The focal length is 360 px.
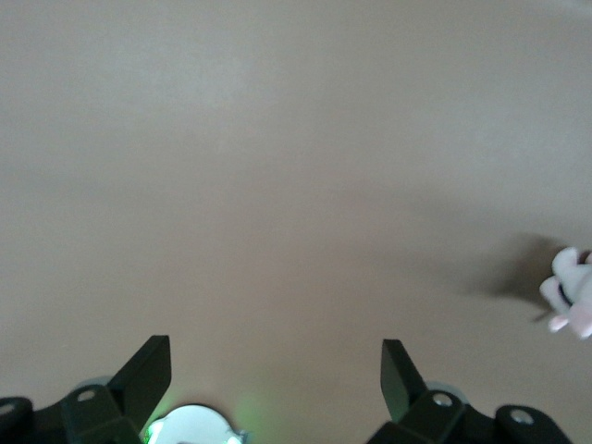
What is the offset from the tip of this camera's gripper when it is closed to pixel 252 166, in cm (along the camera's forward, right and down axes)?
(42.3, -6.6, -16.0)

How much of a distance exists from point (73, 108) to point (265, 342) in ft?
1.704

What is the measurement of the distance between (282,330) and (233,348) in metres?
0.102

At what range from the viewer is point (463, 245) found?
23.33 inches

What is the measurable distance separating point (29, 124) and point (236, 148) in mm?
355

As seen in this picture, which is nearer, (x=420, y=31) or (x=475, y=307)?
(x=420, y=31)

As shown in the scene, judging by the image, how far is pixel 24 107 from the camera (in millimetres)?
591

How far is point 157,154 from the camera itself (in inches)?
23.37

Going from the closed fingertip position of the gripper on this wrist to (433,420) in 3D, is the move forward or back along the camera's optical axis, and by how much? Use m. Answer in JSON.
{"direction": "back", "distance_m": 0.068}

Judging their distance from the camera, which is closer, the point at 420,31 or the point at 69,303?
the point at 420,31

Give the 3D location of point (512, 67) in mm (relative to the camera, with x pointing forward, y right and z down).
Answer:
(525, 317, -234)

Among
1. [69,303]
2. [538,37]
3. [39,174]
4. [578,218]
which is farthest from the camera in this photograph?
[69,303]

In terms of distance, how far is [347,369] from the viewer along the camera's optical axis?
0.661m

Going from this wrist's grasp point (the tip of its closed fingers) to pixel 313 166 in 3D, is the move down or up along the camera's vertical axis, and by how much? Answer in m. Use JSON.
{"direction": "up", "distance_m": 0.158}

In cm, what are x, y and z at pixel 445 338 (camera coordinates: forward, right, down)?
(63.2, 26.0, 19.9)

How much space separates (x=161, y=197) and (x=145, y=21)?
0.274 meters

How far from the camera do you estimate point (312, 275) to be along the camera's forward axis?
624mm

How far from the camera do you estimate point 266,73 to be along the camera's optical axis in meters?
0.552

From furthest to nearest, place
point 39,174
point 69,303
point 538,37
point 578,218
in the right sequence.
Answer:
point 69,303 > point 39,174 > point 578,218 > point 538,37

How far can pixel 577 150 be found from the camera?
54.7 centimetres

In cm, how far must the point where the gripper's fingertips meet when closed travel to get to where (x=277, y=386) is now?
57.3

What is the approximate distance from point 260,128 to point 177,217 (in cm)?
21.0

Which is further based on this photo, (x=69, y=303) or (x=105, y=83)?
(x=69, y=303)

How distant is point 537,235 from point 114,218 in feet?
2.350

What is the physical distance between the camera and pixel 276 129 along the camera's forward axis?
0.571 meters

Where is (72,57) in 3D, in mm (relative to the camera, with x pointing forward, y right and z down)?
(567, -361, -269)

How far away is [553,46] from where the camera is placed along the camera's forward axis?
1.691 feet
